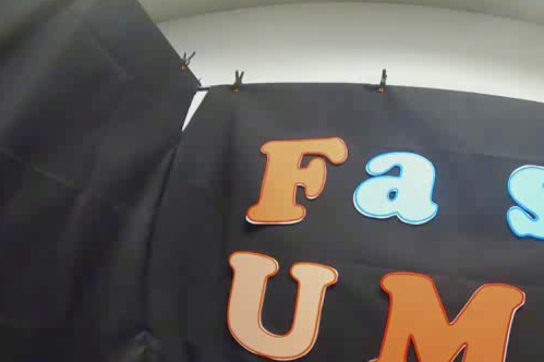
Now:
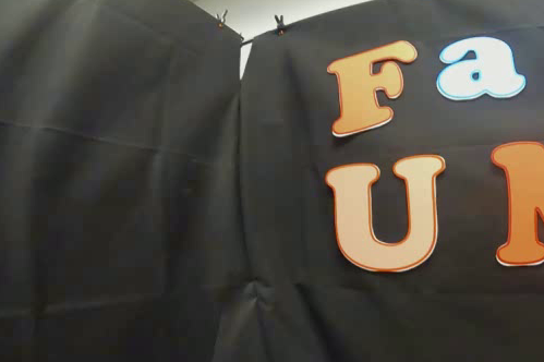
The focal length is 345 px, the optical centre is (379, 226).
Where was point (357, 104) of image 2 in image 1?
[276, 194]
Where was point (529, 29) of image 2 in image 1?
[461, 154]
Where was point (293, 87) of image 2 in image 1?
[227, 155]
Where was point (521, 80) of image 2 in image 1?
[433, 208]
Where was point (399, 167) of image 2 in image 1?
[296, 269]
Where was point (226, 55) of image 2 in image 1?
[177, 101]
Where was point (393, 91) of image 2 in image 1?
[312, 190]
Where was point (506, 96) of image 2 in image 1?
[414, 222]
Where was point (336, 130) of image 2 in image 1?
[250, 216]
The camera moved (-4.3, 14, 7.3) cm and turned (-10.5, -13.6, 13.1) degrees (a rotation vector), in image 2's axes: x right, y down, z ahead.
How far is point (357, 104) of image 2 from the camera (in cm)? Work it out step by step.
In image 1: (276, 194)
Lens distortion: too large to triangulate
Depth ≈ 90.5 cm
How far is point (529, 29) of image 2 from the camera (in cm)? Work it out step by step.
In image 1: (461, 154)
Lens distortion: too large to triangulate
Depth ≈ 72.3 cm
